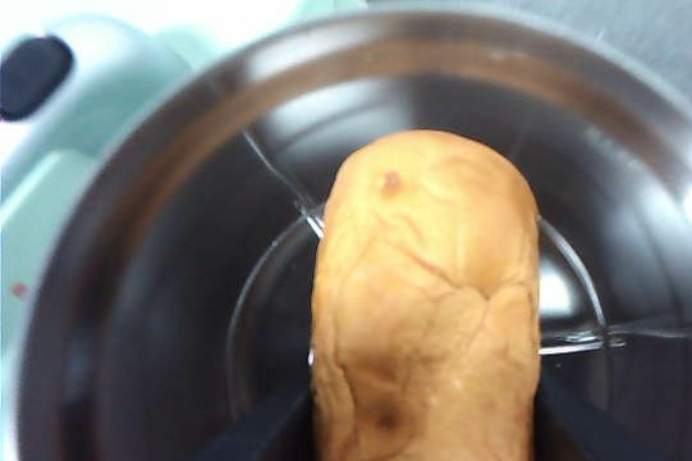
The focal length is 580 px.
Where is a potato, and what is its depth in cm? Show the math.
Pixel: (422, 348)
Endpoints: (311, 339), (540, 345)
Apparent span = √((540 - 311)² + (345 - 339)²) = 229 px
True span ≈ 4.3 cm
Distance from the camera = focal length × true span / apparent span = 580 × 4.3 / 229 = 10.9 cm
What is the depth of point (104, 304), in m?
0.122
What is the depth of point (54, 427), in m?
0.112
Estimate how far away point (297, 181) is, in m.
0.148
